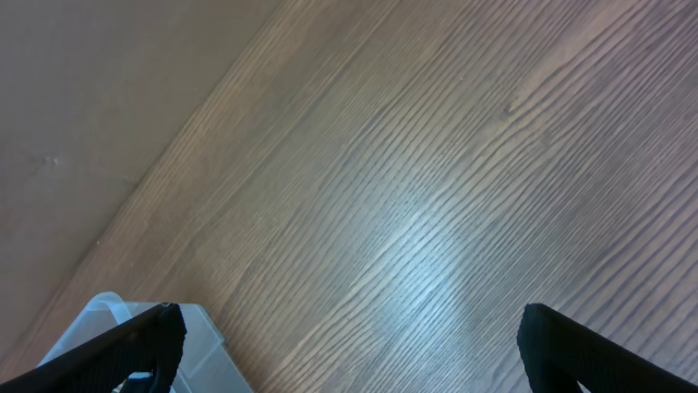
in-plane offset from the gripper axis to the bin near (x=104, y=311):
left 10.3 in, down 7.8 in
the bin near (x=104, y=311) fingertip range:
15.5 in
